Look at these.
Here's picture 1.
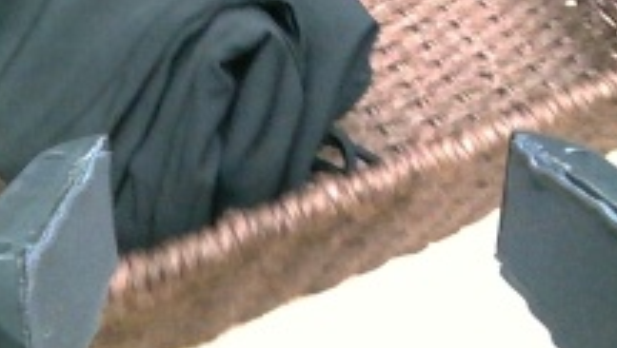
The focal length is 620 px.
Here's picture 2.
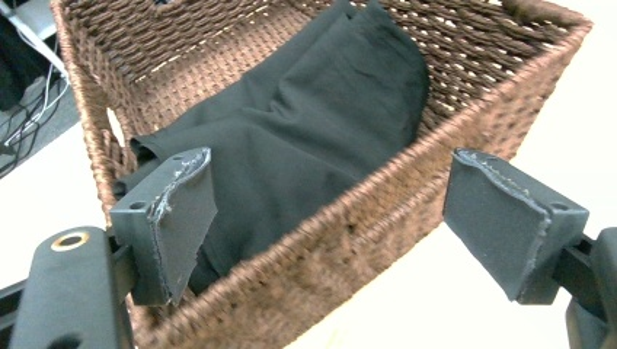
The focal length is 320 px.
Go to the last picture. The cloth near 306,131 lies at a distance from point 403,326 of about 0.15 m.
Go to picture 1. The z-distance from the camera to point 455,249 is 0.29 m.
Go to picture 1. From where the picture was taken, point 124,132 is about 0.19 m away.
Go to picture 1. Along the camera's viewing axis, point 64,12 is 0.21 m out.
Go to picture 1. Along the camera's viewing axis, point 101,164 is 0.09 m out.
